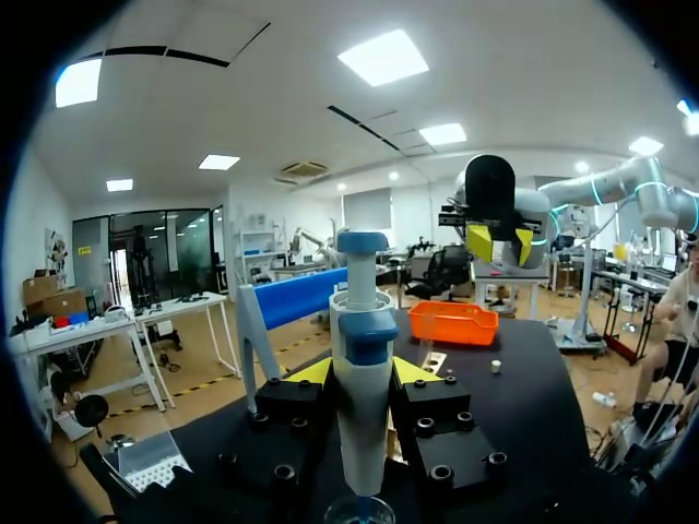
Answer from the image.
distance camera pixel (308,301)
I'd estimate 397 mm.

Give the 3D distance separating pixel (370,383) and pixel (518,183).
They're about 5783 mm apart.

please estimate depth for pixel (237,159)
2994 mm from the camera.

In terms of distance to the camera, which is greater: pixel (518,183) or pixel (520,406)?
My answer is pixel (518,183).

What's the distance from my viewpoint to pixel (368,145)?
Roughly 3284 mm from the viewpoint.

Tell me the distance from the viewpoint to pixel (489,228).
Maybe 252 mm.

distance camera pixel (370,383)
I'd estimate 88 mm.

